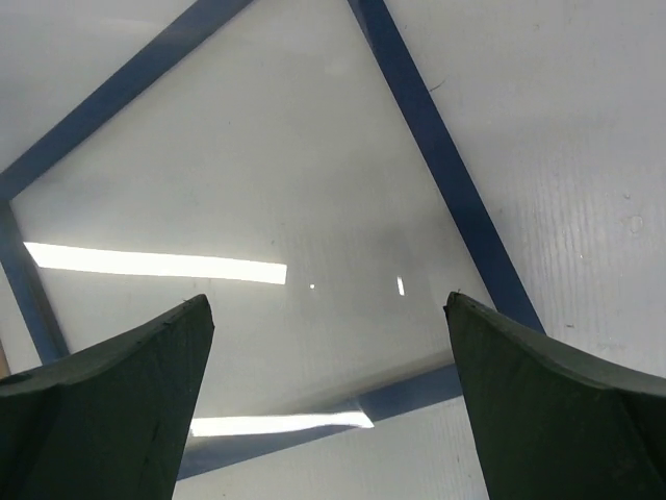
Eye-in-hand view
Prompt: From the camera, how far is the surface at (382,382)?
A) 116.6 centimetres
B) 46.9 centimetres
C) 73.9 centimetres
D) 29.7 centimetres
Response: D

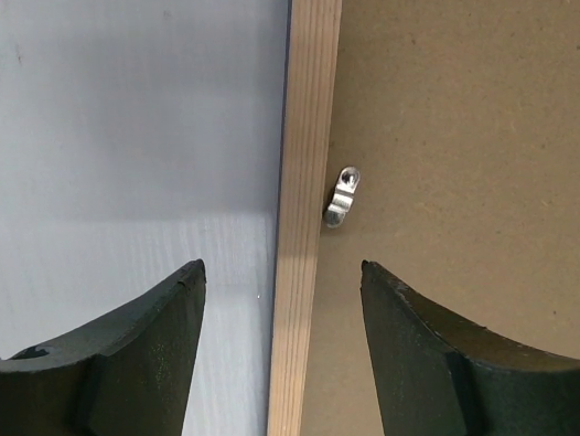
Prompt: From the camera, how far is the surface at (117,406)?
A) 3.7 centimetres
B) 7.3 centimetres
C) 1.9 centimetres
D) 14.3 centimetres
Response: B

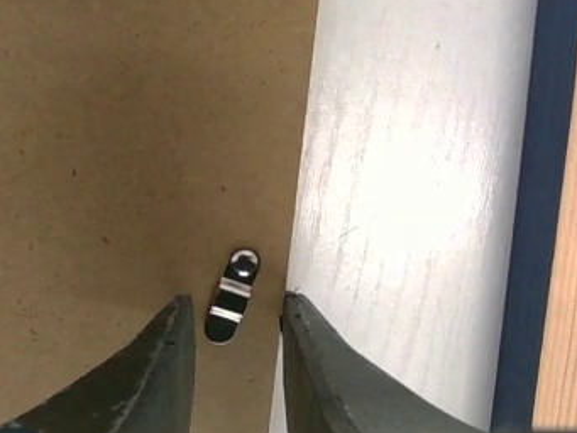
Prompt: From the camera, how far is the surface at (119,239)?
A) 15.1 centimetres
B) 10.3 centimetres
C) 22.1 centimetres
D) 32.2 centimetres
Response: A

